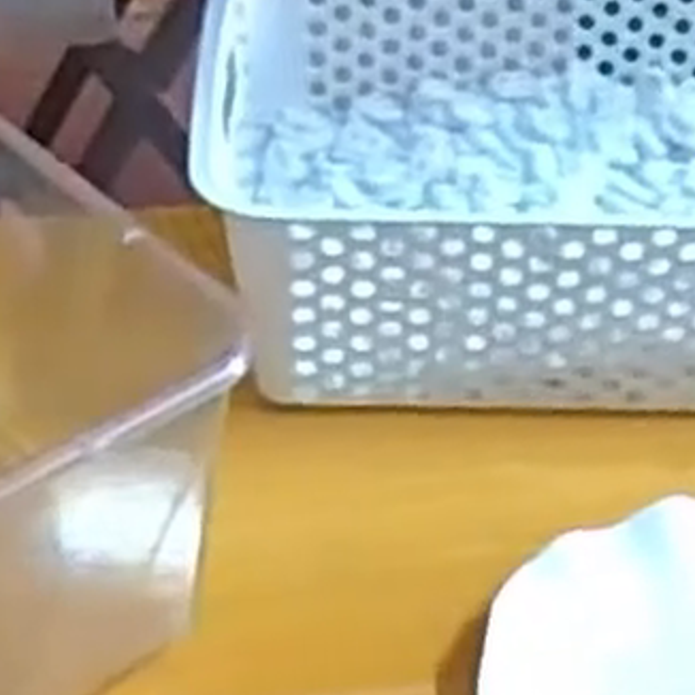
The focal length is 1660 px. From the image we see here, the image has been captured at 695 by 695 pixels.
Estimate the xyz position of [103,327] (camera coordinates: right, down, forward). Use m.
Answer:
(-0.104, -0.008, 0.727)

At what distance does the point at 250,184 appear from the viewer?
2.483 ft

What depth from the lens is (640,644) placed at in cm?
59.0

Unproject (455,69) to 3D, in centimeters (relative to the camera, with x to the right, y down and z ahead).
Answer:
(5.1, -12.9, 78.7)

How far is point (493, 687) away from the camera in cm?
56.5

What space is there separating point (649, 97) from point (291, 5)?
0.17 meters

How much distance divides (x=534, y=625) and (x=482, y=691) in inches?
1.37

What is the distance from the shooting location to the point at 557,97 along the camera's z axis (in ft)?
2.54

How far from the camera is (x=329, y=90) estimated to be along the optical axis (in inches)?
31.01

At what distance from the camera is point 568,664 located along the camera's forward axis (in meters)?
0.58

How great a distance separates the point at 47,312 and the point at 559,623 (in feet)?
0.90

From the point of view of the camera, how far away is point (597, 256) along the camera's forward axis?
0.63 meters

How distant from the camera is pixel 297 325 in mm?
660

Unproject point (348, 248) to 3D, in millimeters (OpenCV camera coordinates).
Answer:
(1, -37, 627)

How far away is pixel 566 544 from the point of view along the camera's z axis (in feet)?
2.00

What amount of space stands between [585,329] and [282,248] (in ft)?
0.41

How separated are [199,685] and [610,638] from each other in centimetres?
24.2
